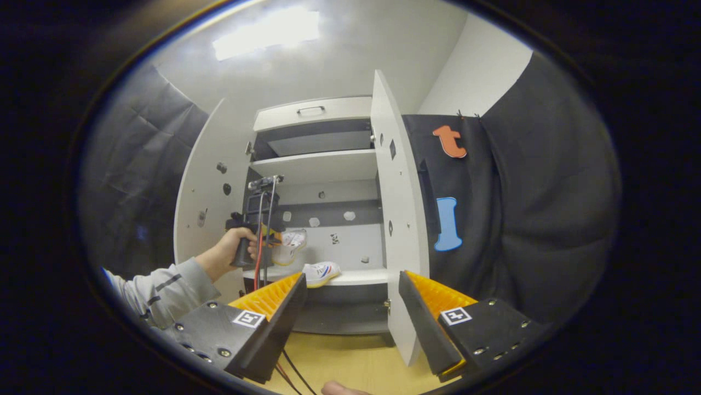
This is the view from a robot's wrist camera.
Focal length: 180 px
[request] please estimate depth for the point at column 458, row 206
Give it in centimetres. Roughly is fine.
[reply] Maybe 84 centimetres.
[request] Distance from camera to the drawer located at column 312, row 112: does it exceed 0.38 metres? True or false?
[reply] true
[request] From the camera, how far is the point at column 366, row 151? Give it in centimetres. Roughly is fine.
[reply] I'd estimate 58 centimetres.
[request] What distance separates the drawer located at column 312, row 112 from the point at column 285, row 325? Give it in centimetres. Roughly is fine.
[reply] That's roughly 73 centimetres.
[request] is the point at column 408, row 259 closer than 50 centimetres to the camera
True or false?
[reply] true
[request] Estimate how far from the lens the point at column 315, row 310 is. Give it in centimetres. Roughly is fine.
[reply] Its depth is about 55 centimetres.
